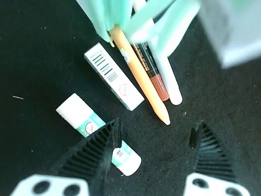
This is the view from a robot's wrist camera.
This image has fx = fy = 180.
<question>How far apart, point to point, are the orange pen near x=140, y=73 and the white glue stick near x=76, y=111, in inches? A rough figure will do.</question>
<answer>They're about 3 inches apart.</answer>
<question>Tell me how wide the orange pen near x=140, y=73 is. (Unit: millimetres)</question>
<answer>Best guess: 11 millimetres.</answer>
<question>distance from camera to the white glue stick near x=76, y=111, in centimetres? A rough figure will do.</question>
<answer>Its depth is about 16 centimetres.</answer>
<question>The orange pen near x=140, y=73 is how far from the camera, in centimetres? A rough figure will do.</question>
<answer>That's 17 centimetres.</answer>
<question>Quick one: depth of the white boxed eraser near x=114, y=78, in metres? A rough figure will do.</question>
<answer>It's roughly 0.16 metres from the lens.</answer>
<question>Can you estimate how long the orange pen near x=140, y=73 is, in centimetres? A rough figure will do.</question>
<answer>around 11 centimetres</answer>
